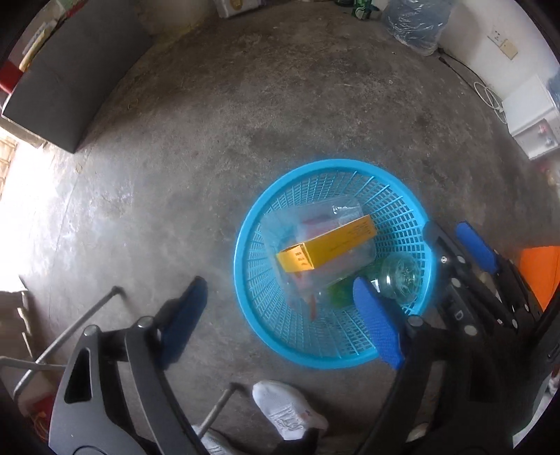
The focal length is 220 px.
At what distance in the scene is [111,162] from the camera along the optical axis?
0.466 metres

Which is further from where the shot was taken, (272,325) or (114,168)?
(114,168)

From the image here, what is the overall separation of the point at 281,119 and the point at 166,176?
310mm

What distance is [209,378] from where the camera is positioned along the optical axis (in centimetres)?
39.5

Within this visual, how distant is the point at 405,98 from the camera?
49.2 centimetres

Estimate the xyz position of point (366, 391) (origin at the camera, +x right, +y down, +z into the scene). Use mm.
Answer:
(215, 432, 389)

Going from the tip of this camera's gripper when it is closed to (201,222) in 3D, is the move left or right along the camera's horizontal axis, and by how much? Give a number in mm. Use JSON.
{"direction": "left", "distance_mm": 174}

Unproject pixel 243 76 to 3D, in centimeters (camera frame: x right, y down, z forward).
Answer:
(-10.9, -40.8, 49.4)

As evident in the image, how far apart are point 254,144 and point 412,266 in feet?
1.314

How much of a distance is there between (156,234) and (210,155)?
0.223 m

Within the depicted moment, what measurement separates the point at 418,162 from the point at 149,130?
2.402 feet

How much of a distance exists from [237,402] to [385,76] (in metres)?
1.013

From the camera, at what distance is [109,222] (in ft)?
1.456

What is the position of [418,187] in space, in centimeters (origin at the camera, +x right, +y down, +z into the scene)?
(34.1, -8.5, 45.5)

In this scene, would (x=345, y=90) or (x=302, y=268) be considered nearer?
(x=302, y=268)

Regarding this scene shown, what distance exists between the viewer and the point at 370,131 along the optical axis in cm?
47.3

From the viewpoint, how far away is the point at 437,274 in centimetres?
21.5

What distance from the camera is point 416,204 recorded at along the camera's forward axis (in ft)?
0.748

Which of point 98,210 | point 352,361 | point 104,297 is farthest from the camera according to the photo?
point 98,210

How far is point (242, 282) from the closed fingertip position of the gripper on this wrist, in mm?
104

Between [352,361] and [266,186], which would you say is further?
[266,186]

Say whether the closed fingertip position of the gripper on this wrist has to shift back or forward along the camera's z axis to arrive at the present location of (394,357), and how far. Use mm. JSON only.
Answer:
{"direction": "back", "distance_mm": 67}

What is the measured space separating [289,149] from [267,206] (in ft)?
0.901

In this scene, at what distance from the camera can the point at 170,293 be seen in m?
0.423

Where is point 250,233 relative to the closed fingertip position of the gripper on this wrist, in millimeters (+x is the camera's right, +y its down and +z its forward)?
(-34, -23, 96)

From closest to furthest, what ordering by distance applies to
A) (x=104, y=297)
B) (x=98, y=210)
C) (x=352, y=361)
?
1. (x=352, y=361)
2. (x=104, y=297)
3. (x=98, y=210)

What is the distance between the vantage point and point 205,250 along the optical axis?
43.6cm
